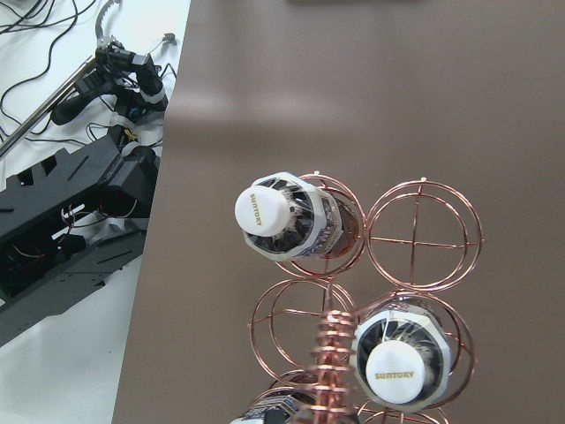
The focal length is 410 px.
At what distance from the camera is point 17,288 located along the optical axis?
0.578m

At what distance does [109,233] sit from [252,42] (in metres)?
0.385

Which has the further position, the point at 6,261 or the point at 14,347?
the point at 14,347

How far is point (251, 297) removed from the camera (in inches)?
21.63

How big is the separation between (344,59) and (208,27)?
8.39 inches

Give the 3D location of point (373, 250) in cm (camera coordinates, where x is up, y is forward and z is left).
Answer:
(-4.6, 52.3, -11.6)

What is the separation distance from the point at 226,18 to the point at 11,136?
1.465 ft

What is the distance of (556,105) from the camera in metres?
0.501

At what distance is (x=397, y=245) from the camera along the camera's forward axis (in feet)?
1.702

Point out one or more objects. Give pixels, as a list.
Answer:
- tea (288, 216)

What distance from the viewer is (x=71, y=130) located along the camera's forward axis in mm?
762

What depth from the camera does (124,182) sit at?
1.888 ft

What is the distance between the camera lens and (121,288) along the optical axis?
0.699 meters

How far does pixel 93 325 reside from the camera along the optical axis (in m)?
0.704

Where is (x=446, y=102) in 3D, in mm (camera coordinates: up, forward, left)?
(144, 530, -211)

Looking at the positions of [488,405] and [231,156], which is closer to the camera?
[488,405]

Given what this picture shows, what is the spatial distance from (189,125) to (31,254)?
0.311 meters

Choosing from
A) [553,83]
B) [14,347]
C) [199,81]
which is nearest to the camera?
[553,83]
